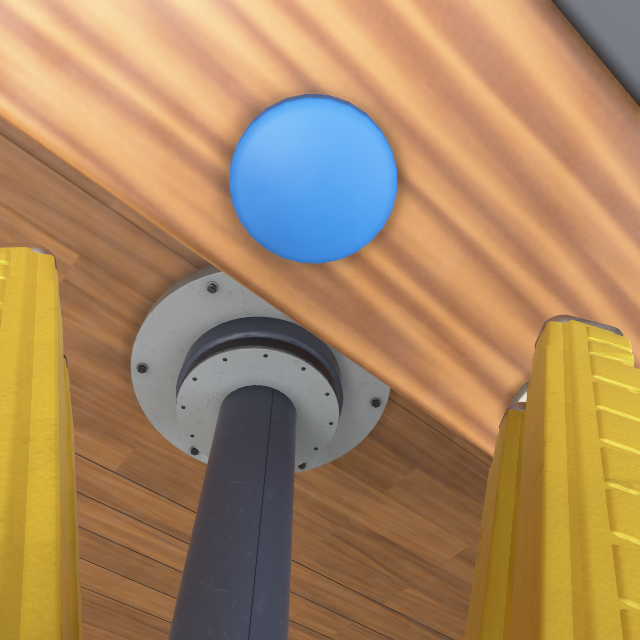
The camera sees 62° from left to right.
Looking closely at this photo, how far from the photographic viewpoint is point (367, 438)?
1.259 m

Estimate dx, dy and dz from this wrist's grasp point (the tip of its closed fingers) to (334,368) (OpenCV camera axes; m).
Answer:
(0.034, 0.086, 0.889)

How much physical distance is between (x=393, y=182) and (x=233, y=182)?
0.196 ft

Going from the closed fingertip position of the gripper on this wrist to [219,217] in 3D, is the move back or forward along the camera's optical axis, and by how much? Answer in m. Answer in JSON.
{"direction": "forward", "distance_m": 0.069}

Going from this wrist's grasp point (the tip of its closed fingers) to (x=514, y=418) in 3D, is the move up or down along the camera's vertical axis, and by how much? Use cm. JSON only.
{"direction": "down", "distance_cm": 2.0}

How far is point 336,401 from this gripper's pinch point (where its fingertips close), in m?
0.884

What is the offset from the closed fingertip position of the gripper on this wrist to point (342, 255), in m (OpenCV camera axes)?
(0.014, -0.034, 0.068)

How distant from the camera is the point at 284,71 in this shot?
0.188 metres

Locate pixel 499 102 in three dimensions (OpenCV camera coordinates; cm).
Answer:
(6.5, -7.9, 19.4)

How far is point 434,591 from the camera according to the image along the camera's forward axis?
158.4 cm

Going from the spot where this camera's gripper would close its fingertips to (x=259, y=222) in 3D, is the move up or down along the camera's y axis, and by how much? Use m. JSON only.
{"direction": "up", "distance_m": 0.045}

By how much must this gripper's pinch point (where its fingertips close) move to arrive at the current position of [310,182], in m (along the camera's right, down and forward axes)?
(0.002, -0.059, 0.051)

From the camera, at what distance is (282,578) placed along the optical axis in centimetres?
70.8

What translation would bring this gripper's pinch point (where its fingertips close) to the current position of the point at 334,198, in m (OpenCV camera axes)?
(0.011, -0.054, 0.055)

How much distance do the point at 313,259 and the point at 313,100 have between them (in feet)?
0.196

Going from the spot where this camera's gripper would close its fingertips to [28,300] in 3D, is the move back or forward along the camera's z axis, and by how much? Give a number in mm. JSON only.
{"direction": "back", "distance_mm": 40}

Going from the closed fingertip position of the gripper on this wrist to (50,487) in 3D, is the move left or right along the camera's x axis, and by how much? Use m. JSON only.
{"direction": "left", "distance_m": 0.031}

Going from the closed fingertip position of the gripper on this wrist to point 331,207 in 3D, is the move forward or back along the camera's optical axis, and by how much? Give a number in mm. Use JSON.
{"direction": "forward", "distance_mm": 56}

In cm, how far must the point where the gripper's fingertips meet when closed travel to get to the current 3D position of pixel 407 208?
9.5

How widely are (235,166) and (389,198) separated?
5.9cm
